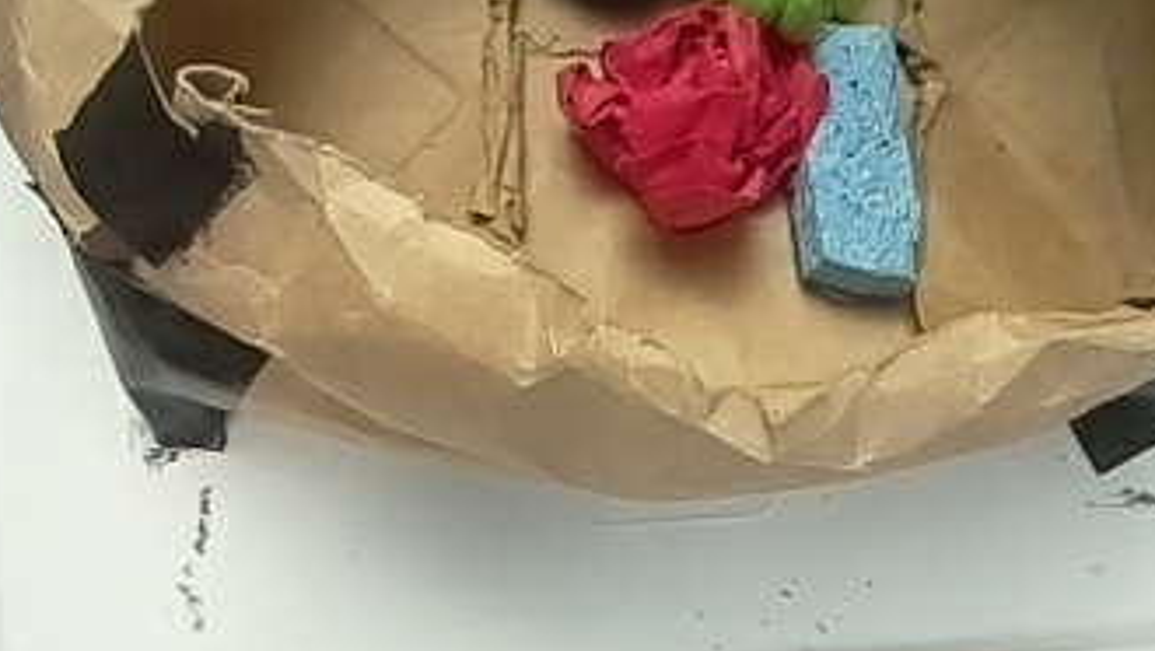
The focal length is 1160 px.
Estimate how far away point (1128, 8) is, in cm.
28.6
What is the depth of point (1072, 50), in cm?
29.2
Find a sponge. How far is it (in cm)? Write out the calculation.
Position in the image: (855, 211)
Endpoints: (855, 26), (855, 299)
Size in pixels = 299 - 26 = 273 px
Physical size ~ 6.7 cm
Distance = focal length * physical size / size in pixels = 1160 * 6.7 / 273 = 28.5 cm
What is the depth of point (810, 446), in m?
0.163
